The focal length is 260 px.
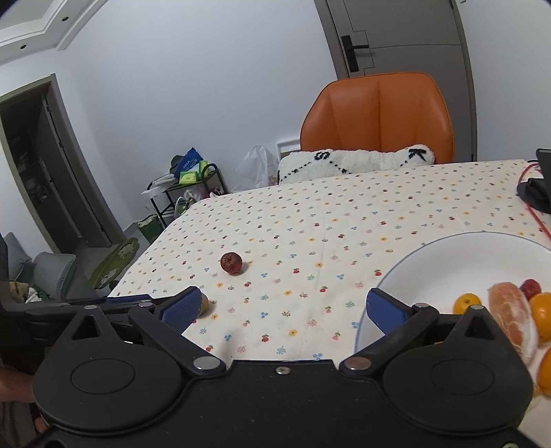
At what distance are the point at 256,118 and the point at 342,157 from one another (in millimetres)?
1148

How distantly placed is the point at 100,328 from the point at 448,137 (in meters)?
0.667

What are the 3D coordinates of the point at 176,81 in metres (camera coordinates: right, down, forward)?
(-0.785, -1.082, 1.563)

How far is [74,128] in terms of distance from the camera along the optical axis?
1.816 m

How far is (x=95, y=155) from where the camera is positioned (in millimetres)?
2089

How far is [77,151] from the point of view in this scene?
188.4cm

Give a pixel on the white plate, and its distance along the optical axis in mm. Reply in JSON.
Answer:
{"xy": [448, 255], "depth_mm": 187}

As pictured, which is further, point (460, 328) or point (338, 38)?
point (338, 38)

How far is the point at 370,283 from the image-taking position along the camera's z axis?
23.3 centimetres

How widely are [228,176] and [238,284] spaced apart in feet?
5.763

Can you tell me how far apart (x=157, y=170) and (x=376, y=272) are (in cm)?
226.0

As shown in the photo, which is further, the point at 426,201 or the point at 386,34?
the point at 386,34

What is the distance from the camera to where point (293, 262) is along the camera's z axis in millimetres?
294

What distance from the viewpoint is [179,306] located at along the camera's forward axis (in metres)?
0.104

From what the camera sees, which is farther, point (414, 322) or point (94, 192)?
point (94, 192)

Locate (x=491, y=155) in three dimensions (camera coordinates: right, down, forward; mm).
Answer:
(1253, -433, 1123)

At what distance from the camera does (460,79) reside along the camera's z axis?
1112 mm

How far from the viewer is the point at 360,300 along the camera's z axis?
220mm
